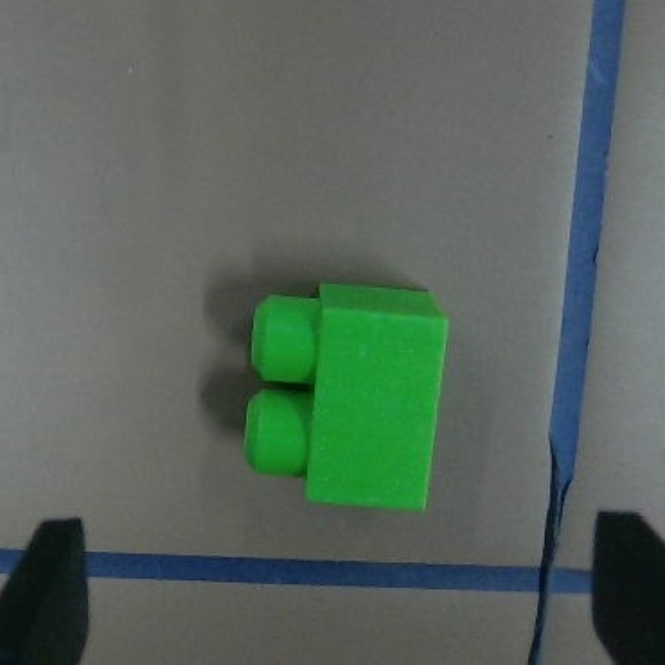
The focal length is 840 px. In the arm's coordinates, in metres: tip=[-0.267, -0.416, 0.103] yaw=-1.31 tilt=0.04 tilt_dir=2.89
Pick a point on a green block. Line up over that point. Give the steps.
Green block: pixel (354, 398)
Where the gripper would land: (319, 382)
Gap right in the image ≈ 0.010 m
Gap up in the image ≈ -0.005 m
Image right, in the arm's axes = (cos(yaw), sin(yaw)) = (cos(-1.31), sin(-1.31)) = (0.258, -0.966)
Image up, in the arm's axes = (-sin(yaw), cos(yaw)) = (0.966, 0.258)
Move = gap right · image right + gap up · image up = 0.010 · (0.258, -0.966) + (-0.005) · (0.966, 0.258) = (-0.002, -0.011) m
New position = tip + move = (-0.267, -0.416) + (-0.002, -0.011) = (-0.269, -0.427) m
Distance to move = √((-0.002)² + (-0.011)²) = 0.011 m
Already lined up (within 0.02 m)? 0.011 < 0.02, so yes
